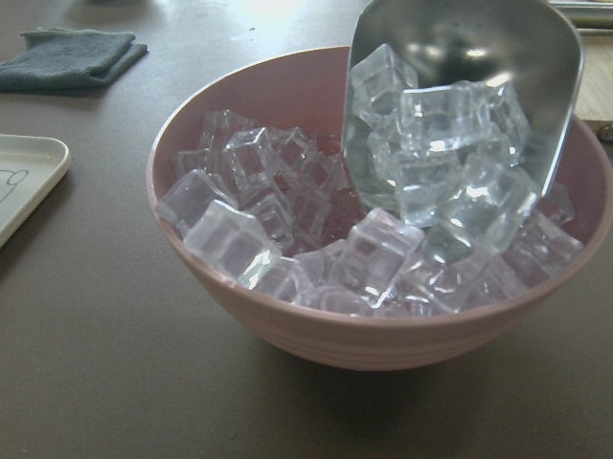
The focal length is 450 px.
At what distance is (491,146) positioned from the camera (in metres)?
0.179

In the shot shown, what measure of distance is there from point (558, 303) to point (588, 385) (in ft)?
0.160

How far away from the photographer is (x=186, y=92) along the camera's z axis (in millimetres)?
433

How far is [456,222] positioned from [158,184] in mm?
123

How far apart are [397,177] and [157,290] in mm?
163

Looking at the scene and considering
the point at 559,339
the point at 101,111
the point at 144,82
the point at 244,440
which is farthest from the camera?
the point at 144,82

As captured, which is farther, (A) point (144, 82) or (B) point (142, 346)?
(A) point (144, 82)

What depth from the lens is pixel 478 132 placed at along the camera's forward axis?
7.08 inches

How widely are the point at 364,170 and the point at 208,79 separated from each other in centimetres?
31.2

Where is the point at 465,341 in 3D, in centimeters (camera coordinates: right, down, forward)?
(5.2, 3.7, 14.8)

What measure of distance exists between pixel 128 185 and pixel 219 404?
0.192m

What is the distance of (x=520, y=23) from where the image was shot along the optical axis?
203 mm

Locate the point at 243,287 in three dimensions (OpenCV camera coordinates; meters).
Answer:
(-0.020, 0.018, 0.143)

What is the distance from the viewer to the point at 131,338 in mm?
244

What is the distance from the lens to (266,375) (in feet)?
0.744

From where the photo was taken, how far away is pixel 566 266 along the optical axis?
5.75 inches

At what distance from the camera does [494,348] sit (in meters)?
0.233

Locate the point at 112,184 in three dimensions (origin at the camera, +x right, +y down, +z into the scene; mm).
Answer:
(-147, -37, 338)

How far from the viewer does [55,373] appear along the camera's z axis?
231 millimetres

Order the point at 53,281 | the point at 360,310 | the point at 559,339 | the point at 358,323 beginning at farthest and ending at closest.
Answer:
the point at 53,281
the point at 559,339
the point at 360,310
the point at 358,323

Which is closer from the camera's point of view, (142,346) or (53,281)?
(142,346)

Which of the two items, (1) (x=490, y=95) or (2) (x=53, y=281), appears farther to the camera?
(2) (x=53, y=281)

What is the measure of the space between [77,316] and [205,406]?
0.098 metres
